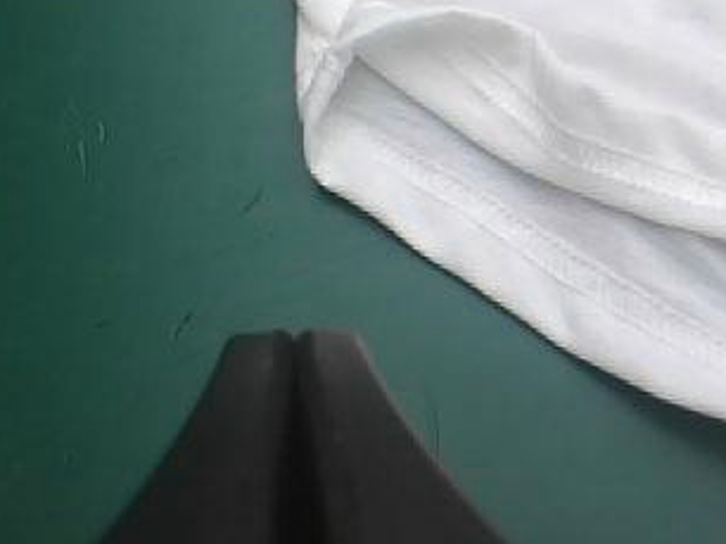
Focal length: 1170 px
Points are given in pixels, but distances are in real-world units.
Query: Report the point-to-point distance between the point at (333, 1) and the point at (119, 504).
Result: approx. 126 millimeters
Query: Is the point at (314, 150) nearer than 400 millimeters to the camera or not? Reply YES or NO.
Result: YES
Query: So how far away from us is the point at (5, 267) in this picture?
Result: approx. 277 millimeters
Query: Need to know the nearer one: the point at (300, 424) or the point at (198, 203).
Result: the point at (300, 424)
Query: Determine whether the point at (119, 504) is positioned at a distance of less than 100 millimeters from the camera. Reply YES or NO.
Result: NO
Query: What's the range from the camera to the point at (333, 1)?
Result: approx. 281 millimeters
